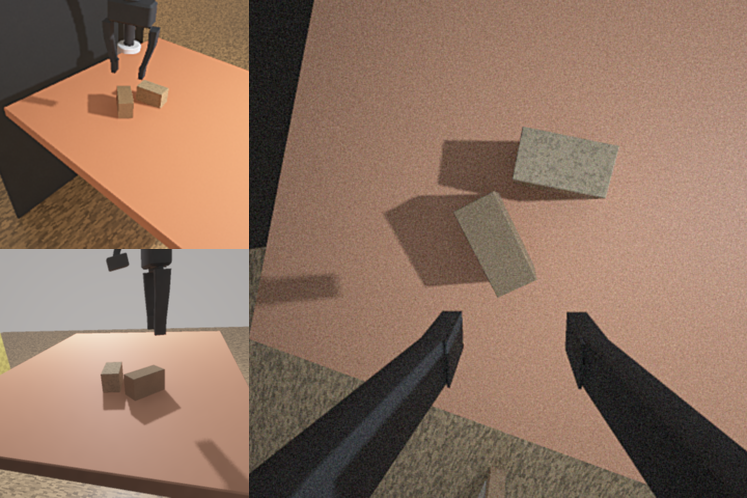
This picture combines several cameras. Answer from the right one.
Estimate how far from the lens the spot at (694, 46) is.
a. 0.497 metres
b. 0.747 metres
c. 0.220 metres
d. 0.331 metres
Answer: c.
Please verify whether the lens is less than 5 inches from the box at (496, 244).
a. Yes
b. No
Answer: b.
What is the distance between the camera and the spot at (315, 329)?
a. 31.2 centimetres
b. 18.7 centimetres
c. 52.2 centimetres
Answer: a.
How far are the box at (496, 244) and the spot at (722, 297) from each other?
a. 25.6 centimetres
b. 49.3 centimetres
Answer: a.
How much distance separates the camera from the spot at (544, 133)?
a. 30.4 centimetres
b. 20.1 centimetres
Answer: b.
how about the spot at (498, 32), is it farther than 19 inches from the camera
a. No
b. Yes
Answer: a.
